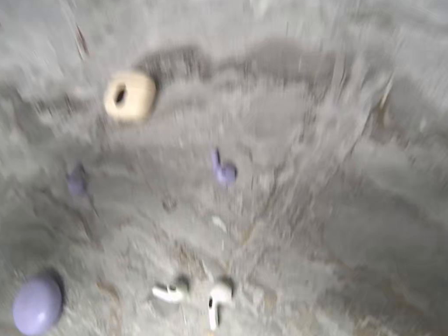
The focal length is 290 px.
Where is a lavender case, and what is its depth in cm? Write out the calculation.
Pixel: (38, 308)
Edge pixels: (24, 283), (56, 324)
Apparent size = sqrt((56 - 24)^2 + (324 - 283)^2) = 52 px
Real size: about 4.7 cm
Distance from the camera = focal length * real size / apparent size = 290 * 4.7 / 52 = 26.2 cm
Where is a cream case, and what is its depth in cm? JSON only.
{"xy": [129, 94], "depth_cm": 28.0}
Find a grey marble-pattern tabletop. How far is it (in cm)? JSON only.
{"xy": [398, 119], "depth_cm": 20.8}
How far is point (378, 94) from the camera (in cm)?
21.8
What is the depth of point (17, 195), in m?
0.340
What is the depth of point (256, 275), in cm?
22.0
